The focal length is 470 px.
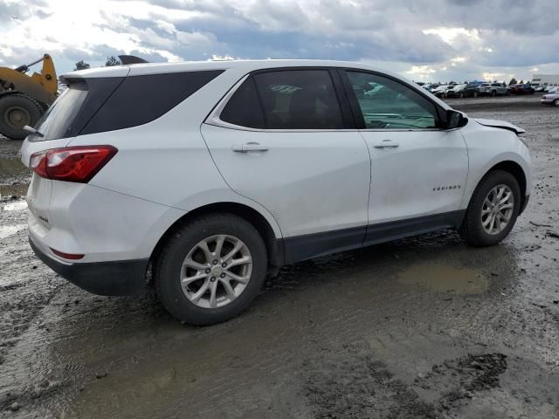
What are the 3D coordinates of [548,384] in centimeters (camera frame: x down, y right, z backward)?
(99, 152, -266)

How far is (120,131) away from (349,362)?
6.62ft

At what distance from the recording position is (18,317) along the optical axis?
3529mm

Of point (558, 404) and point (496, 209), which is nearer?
point (558, 404)

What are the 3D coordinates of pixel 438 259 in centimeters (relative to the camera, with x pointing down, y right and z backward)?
(49, 154, -459)

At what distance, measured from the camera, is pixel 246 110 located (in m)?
3.37

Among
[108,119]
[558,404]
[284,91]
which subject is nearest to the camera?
[558,404]

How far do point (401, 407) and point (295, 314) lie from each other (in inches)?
47.0

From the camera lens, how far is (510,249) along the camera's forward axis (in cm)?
483

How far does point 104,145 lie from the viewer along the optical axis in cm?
285

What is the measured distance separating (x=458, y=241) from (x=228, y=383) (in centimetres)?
332

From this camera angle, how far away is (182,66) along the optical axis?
3273 millimetres

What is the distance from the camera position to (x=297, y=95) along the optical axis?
3.63 meters

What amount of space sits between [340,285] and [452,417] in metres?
1.73

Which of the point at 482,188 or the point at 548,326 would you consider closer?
the point at 548,326

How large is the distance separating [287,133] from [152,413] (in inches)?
80.3

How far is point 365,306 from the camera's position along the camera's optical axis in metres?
3.63

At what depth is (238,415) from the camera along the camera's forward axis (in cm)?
247

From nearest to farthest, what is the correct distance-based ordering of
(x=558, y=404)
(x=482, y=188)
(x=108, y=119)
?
(x=558, y=404)
(x=108, y=119)
(x=482, y=188)

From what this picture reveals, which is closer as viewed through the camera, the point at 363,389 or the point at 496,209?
the point at 363,389

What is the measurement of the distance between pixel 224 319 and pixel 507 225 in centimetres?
320

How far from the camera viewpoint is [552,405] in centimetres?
250

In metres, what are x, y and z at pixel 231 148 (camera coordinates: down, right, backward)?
(-0.41, -0.32, -3.20)
